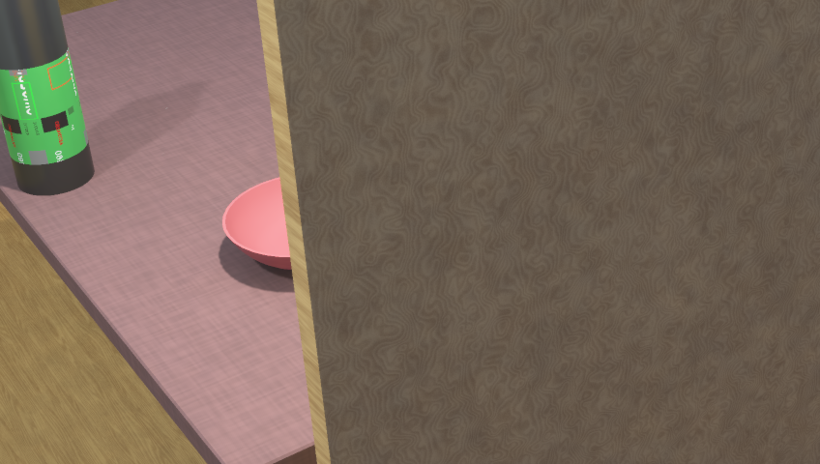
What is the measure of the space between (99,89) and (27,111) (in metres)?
0.30

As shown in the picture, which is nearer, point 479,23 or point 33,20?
point 479,23

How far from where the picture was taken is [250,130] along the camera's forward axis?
1.57m

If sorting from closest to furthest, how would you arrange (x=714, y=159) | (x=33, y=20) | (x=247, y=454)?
(x=714, y=159)
(x=247, y=454)
(x=33, y=20)

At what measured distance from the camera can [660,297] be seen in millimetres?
914

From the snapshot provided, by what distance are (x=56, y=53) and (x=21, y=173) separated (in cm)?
15.1

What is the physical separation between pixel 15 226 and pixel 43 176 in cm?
158.4

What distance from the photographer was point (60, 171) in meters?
1.45

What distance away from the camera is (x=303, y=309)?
0.75 m

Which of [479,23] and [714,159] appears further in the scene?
[714,159]

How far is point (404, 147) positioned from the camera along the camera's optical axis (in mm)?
729

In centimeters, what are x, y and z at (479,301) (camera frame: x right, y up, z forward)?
(4.3, -4.3, 81.4)

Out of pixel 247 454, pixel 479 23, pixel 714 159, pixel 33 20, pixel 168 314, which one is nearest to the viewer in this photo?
pixel 479 23

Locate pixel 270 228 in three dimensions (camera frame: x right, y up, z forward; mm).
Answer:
(-146, 4, 1356)

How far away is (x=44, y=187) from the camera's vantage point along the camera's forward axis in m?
1.46

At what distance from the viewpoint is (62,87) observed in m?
1.42

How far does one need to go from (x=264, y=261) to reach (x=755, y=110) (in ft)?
1.79

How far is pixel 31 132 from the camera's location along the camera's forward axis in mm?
1422

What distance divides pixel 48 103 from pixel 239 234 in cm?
27.6

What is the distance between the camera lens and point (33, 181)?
1455mm

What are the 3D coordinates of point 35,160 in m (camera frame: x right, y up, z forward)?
(-0.416, 0.079, 1.440)

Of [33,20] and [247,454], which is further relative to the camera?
[33,20]

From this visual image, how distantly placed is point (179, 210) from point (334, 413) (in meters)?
0.68
